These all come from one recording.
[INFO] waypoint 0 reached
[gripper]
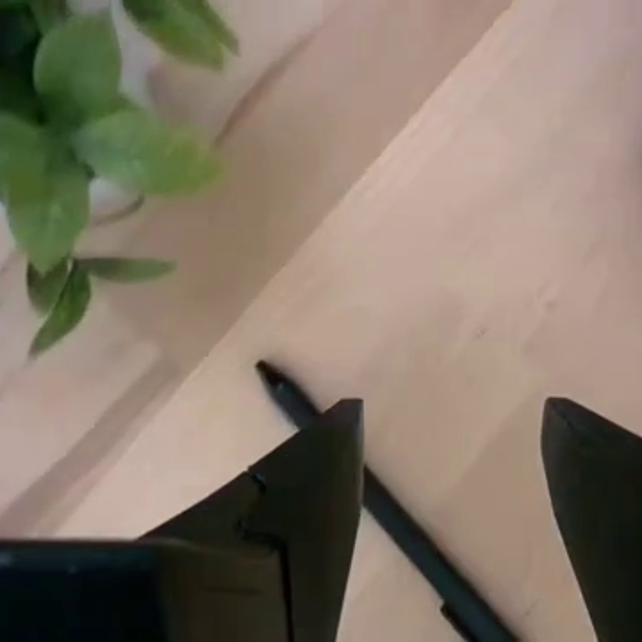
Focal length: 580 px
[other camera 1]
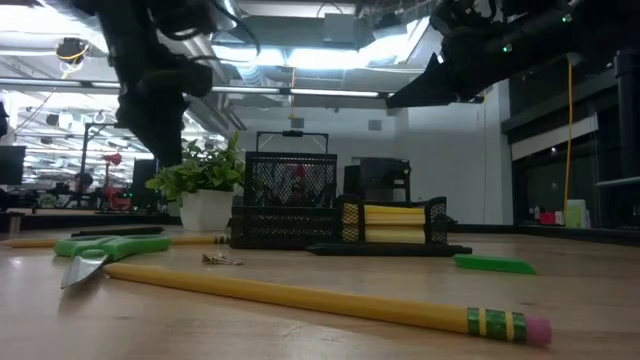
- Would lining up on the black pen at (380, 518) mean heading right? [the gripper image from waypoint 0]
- no
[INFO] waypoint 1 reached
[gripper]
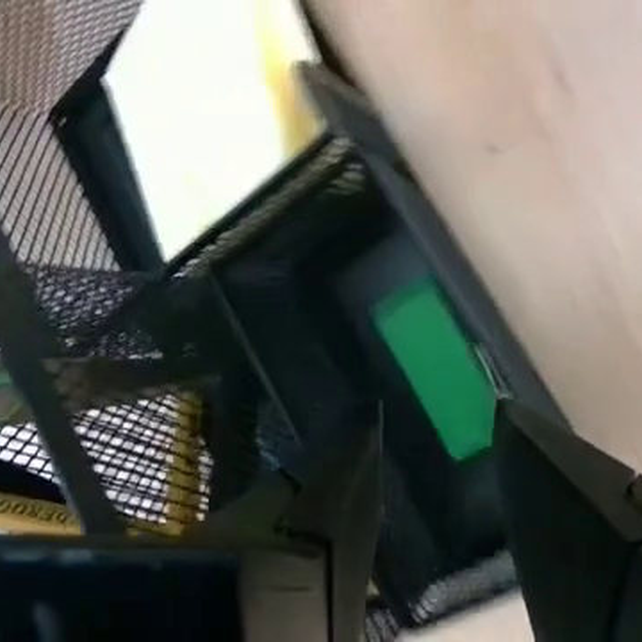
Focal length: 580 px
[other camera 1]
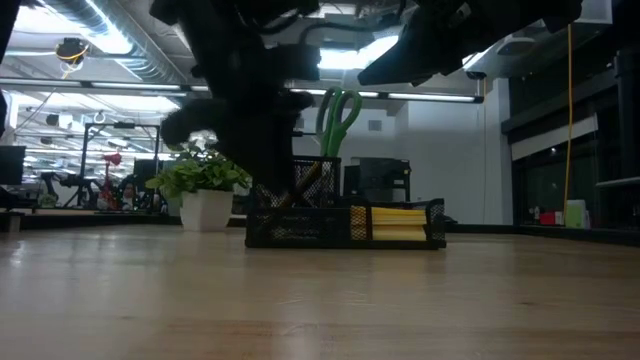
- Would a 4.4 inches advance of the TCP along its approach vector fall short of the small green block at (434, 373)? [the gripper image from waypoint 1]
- no
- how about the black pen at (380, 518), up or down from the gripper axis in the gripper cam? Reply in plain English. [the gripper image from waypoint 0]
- Down, toward the black pen at (380, 518).
